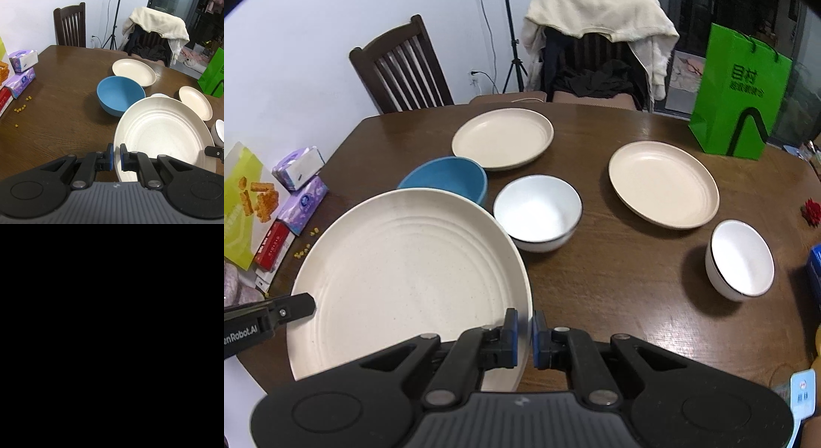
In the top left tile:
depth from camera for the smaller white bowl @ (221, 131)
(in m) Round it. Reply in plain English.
The camera is separated from the smaller white bowl @ (221, 131) by 0.40 m.

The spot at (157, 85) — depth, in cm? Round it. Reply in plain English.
The camera is separated from the spot at (157, 85) by 55 cm.

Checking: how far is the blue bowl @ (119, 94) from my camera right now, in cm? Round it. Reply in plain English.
The blue bowl @ (119, 94) appears at a camera distance of 45 cm.

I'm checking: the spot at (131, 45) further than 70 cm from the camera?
Yes.

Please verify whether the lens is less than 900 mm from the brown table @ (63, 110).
Yes.

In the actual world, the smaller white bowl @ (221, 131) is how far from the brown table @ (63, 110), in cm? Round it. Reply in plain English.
Straight-line distance, the smaller white bowl @ (221, 131) to the brown table @ (63, 110): 64 cm.

